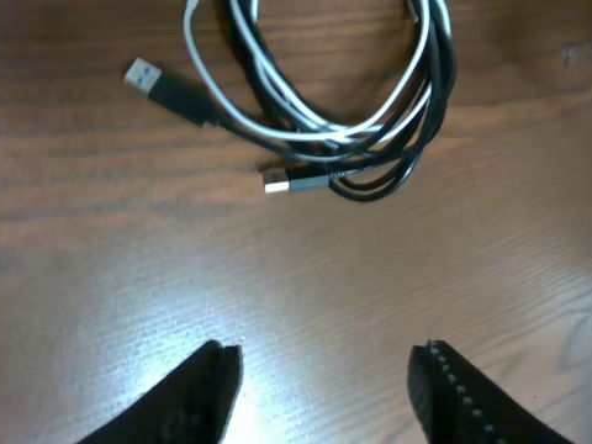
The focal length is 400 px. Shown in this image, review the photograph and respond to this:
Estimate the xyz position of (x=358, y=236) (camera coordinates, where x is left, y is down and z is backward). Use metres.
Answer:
(-0.039, 0.009, -0.246)

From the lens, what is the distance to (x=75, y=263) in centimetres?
19.5

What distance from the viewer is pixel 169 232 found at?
208 millimetres

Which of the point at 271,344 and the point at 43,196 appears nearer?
the point at 43,196

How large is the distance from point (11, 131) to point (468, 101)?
0.840 ft

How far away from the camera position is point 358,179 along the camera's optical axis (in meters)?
0.241

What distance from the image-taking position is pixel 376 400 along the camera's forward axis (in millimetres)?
267

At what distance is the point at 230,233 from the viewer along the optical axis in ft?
0.717

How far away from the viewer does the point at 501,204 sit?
0.935ft

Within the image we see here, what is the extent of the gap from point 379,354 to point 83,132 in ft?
0.698

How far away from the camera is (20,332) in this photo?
191 millimetres

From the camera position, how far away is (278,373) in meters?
0.239

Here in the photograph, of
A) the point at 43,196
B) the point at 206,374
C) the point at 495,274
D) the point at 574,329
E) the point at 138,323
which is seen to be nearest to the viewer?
the point at 206,374

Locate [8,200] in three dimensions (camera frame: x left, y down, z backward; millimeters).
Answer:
(125, -9, -183)

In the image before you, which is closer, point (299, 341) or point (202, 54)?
point (202, 54)

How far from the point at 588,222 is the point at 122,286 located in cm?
36.0

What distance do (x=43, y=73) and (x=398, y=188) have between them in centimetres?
19.4
